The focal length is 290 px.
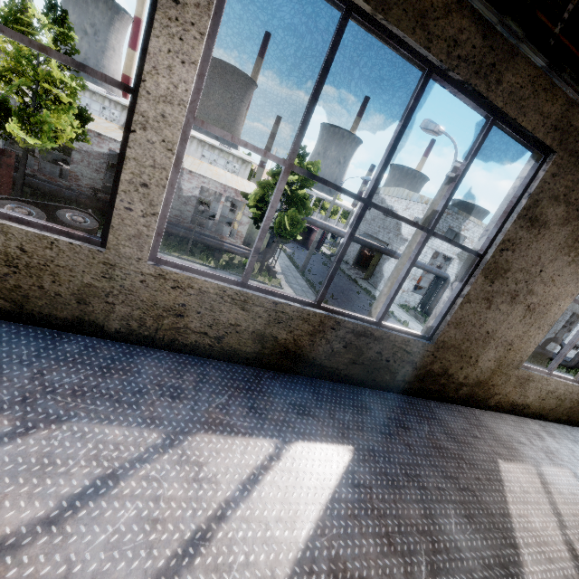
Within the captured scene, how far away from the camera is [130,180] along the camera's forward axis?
242cm

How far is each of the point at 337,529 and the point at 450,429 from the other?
2.67m

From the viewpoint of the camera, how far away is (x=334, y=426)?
3105 mm

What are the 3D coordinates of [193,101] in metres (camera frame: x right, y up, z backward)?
(-0.78, 1.53, -2.36)

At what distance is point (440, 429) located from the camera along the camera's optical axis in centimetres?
389

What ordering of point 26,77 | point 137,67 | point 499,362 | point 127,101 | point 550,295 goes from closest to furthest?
1. point 137,67
2. point 550,295
3. point 499,362
4. point 26,77
5. point 127,101

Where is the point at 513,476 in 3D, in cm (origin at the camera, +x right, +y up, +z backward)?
(277, -231, -358)

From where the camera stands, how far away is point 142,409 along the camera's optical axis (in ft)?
7.79

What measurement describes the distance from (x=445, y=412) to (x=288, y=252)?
100 ft

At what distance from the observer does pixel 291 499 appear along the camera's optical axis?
218cm

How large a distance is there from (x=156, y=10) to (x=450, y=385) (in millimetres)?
5516

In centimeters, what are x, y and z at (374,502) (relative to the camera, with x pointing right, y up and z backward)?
(71, -180, -244)

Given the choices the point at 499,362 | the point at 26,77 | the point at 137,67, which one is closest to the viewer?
the point at 137,67

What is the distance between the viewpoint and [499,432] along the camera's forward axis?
14.7 feet

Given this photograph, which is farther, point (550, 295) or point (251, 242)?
point (251, 242)

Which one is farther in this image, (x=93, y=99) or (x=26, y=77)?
(x=93, y=99)

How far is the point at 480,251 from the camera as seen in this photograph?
371 cm

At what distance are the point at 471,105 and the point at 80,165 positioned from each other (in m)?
24.3

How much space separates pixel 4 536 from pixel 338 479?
2178mm

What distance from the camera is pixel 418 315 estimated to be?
28.6m

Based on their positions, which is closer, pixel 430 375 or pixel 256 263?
pixel 430 375

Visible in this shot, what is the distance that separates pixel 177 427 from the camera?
2350mm

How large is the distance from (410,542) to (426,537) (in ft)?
0.65
